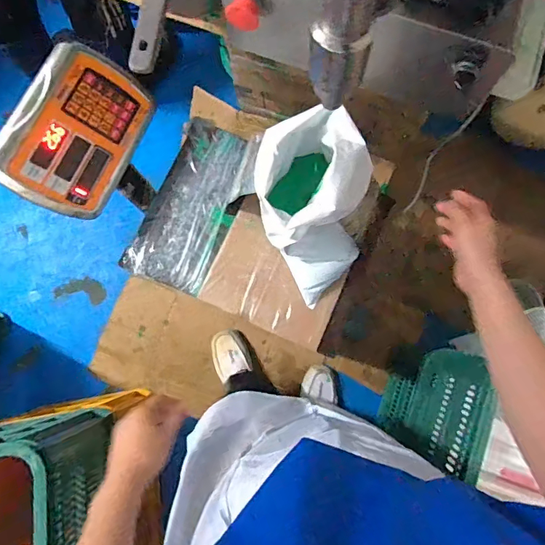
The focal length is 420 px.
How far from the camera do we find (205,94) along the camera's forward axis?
1156 mm

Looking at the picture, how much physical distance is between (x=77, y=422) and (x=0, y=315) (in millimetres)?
569

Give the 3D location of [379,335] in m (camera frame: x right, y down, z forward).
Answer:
(0.344, 0.189, 1.372)

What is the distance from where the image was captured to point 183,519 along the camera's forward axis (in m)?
0.54

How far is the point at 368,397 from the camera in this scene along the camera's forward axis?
122.8cm

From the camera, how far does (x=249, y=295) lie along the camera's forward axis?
29.70 inches

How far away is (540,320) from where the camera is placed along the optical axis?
1.02m

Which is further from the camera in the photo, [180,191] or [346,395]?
[346,395]

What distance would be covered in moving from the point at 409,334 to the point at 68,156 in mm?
1033

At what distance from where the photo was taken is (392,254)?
130.1cm

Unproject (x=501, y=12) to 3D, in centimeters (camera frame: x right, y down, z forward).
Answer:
(24.0, -27.4, 40.1)

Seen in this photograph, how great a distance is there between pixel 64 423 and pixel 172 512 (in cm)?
42.1

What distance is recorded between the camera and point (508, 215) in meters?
1.48

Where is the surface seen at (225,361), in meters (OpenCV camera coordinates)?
(-0.122, 0.228, 1.200)

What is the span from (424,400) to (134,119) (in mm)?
799

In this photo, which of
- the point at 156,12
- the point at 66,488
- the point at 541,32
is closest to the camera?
the point at 156,12

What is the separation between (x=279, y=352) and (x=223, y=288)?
55.8 centimetres

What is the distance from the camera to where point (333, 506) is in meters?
0.33

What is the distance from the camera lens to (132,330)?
1285 millimetres

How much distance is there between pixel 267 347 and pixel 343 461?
2.909 ft

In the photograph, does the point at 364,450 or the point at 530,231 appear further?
the point at 530,231

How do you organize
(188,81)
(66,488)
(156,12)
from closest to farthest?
(156,12) → (66,488) → (188,81)

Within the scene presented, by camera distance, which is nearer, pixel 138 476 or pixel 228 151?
pixel 138 476
